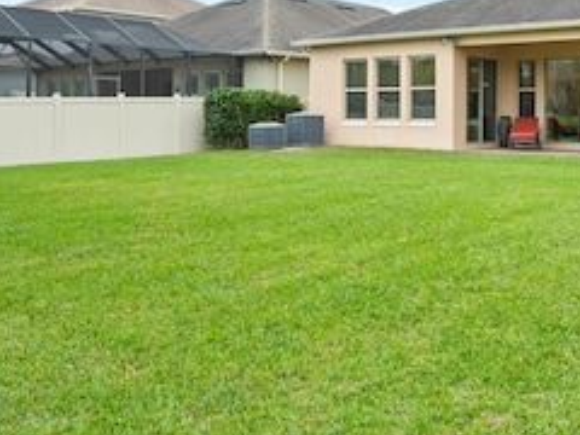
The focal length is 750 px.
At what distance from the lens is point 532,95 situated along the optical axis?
18577 mm

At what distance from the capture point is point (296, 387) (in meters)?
3.65

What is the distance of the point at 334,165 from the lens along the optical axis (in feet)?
44.9

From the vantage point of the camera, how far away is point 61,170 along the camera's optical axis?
1416 centimetres

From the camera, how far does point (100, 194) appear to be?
1043 centimetres

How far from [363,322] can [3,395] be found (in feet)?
6.27

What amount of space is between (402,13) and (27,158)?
32.5ft

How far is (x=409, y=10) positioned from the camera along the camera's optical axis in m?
19.5

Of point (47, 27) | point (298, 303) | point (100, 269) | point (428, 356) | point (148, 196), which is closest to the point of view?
point (428, 356)

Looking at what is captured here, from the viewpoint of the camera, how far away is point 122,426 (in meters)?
3.34

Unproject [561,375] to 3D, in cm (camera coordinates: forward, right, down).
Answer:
(362, 131, 75)

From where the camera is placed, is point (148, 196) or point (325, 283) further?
point (148, 196)

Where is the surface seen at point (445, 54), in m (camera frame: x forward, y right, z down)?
(17.46, 3.75, -3.91)

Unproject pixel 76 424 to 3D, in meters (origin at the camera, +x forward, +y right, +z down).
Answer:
(3.40, -0.87, 0.84)

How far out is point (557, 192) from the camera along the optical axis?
9.27 m

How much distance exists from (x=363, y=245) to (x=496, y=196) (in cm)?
314

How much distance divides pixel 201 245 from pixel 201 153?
455 inches

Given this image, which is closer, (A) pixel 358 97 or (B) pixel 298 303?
(B) pixel 298 303

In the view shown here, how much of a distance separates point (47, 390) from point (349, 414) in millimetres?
1438

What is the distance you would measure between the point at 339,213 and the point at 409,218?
2.61ft

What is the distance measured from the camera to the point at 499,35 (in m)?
16.4

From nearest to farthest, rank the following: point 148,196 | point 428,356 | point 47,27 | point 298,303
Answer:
point 428,356, point 298,303, point 148,196, point 47,27

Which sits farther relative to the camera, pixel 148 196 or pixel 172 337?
pixel 148 196
